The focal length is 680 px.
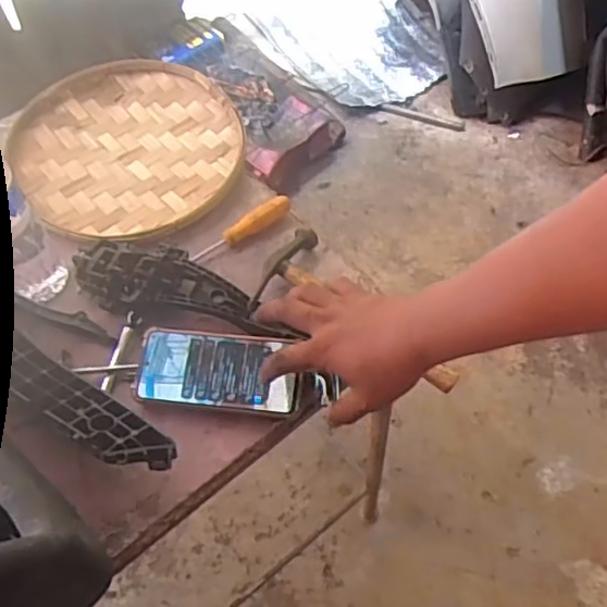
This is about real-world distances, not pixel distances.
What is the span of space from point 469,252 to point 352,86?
1.847 feet

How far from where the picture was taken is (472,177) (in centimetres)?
167.7

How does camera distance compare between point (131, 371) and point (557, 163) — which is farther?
point (557, 163)

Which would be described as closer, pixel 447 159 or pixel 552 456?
pixel 552 456

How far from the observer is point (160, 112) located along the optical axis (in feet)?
2.870

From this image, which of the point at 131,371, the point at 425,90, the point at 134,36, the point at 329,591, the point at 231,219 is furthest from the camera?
the point at 425,90

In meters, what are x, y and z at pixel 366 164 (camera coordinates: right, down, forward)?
(0.159, -0.352, 1.714)

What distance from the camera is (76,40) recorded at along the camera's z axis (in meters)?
1.196

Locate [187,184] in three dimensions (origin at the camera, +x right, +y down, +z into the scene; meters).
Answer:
(-0.140, -0.143, 0.811)

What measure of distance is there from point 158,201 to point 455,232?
3.075 ft

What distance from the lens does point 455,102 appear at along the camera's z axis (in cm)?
172.7

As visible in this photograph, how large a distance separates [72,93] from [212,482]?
1.783 ft

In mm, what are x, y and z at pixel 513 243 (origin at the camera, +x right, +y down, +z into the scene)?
(145, -42, 467)

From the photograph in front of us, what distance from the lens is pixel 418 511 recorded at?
4.267 ft

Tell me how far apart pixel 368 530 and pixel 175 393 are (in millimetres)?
757

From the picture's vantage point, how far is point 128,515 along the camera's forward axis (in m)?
0.610

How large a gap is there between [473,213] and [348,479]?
0.712m

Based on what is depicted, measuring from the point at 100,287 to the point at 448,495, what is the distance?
34.23 inches

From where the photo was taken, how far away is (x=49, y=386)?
633 mm

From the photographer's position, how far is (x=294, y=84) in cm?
173.5

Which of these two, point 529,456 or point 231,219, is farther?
point 529,456

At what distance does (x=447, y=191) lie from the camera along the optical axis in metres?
1.678

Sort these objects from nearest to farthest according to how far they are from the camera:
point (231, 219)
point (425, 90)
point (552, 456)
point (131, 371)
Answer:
1. point (131, 371)
2. point (231, 219)
3. point (552, 456)
4. point (425, 90)
